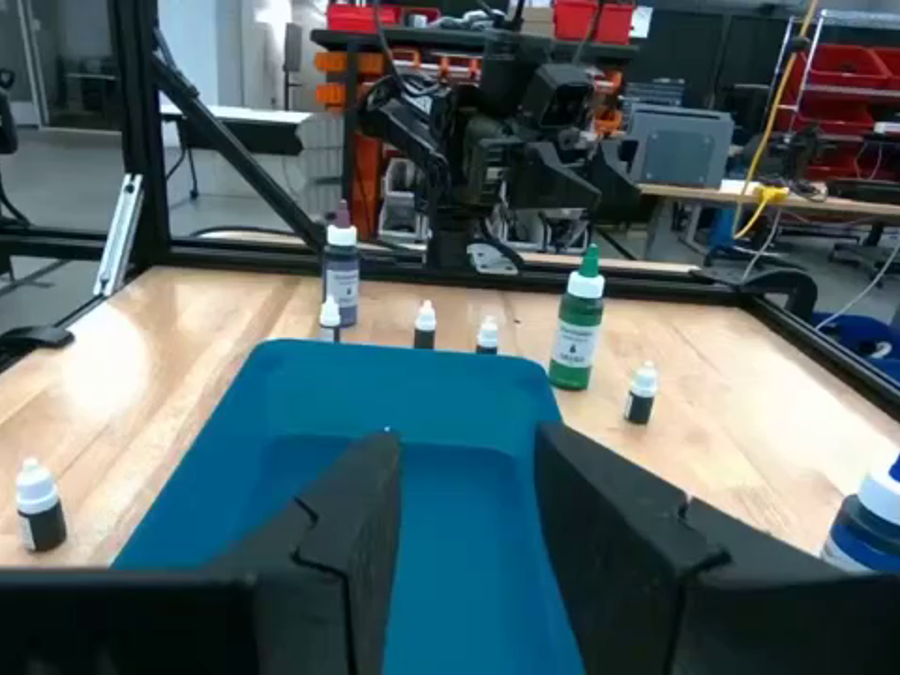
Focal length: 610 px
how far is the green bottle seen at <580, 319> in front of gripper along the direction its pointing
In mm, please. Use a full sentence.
The remaining forward travel before the fingers are even with the green bottle seen at <580, 319> is 371 millimeters.
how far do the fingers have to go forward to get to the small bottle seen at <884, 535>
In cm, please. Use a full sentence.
Measured along the approach axis, the fingertips are short of the small bottle seen at <884, 535> by 10.8 centimeters.
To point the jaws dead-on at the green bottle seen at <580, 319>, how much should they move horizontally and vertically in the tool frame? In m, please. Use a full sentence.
The sideways and vertical offset from the gripper's axis to the green bottle seen at <580, 319> is 0.127 meters right and 0.102 meters down.
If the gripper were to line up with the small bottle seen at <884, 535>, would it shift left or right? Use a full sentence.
To reach the small bottle seen at <884, 535>, the hand has to go right.
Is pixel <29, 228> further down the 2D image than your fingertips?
No.
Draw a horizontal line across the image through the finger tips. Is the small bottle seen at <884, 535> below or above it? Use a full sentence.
In the image, the small bottle seen at <884, 535> is below the finger tips.
